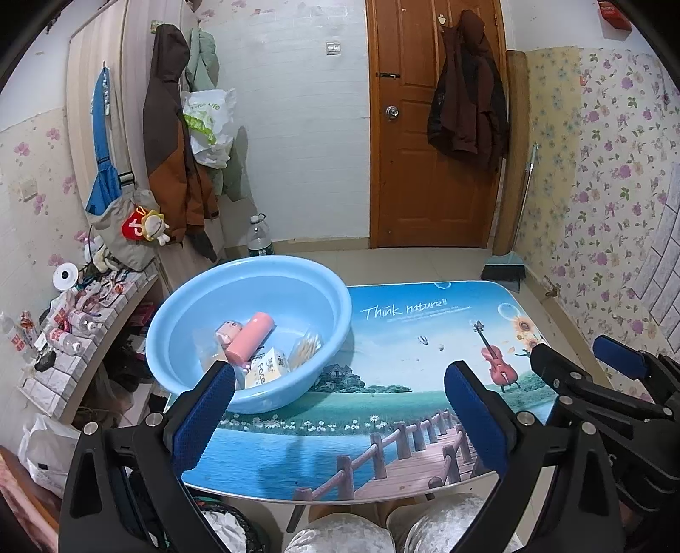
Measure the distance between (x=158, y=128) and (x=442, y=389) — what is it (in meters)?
1.118

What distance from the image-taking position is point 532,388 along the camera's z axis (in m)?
0.269

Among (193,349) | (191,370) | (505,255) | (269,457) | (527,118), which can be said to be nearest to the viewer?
(269,457)

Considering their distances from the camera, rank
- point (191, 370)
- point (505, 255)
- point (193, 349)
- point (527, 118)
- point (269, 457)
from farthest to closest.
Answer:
1. point (505, 255)
2. point (527, 118)
3. point (193, 349)
4. point (191, 370)
5. point (269, 457)

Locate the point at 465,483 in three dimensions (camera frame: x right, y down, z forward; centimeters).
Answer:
(13.0, 20.2, 19.0)

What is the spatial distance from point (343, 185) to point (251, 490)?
154.1 centimetres

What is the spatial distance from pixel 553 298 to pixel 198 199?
1841mm

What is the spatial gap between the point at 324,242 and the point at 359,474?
1.576 metres

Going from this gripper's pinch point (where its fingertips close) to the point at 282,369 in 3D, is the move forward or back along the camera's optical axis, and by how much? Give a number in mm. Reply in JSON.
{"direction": "forward", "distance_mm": 135}

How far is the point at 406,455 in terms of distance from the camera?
22.7cm

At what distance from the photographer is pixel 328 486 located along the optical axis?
203 mm

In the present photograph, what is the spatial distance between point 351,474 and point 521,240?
173.7cm

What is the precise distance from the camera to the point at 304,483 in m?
0.206

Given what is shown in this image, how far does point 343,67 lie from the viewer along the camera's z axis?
3.454ft

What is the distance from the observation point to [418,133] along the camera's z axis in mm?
1287

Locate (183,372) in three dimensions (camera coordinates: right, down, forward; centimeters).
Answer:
(-19.1, 10.3, 26.8)

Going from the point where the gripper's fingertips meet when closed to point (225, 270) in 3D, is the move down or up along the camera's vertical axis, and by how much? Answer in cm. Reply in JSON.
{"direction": "up", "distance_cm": 6.2}

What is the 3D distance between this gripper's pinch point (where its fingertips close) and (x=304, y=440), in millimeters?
179

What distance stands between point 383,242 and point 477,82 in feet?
3.945

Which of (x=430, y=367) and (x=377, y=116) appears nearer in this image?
(x=430, y=367)

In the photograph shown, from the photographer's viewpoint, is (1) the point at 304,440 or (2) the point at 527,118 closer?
(1) the point at 304,440

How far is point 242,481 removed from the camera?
203mm

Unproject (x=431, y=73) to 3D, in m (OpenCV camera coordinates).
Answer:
(0.528, -1.229, 1.048)

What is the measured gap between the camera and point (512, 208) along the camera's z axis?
1.337m

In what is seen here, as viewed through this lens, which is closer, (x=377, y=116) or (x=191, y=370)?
(x=191, y=370)

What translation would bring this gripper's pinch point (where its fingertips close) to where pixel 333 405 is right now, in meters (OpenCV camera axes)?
(-0.006, 0.103, 0.156)

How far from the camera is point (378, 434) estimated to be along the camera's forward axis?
0.252m
